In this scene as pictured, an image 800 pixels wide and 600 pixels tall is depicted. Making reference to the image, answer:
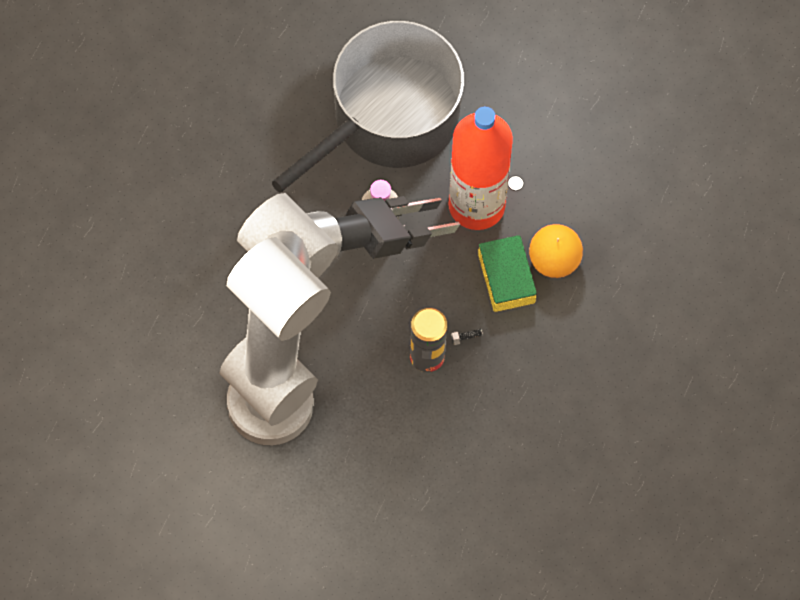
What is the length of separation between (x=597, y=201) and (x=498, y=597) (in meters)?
0.659

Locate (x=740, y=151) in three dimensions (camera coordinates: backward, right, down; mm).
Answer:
(-4953, 531, -231)

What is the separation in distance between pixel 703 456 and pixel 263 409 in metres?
0.671

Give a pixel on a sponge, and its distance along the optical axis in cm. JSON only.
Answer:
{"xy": [507, 273], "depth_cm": 482.7}

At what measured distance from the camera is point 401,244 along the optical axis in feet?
15.202

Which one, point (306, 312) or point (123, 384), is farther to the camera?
point (123, 384)

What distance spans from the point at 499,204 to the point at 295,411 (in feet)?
1.474

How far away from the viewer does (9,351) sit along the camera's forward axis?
4.807 meters

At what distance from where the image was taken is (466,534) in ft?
15.439

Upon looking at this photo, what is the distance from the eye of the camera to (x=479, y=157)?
15.325 feet

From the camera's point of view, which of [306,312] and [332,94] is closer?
[306,312]

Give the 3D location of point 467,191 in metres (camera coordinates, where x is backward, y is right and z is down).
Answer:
(-4.775, 0.101, -0.163)

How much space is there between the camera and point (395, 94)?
4978 mm

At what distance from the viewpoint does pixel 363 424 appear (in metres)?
4.770

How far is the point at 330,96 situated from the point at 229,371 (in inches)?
21.98

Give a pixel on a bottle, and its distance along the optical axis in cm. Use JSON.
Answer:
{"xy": [480, 169], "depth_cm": 469.2}

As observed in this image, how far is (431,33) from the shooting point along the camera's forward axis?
4.904 meters

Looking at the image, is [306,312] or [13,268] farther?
[13,268]

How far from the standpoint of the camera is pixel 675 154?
4950 millimetres
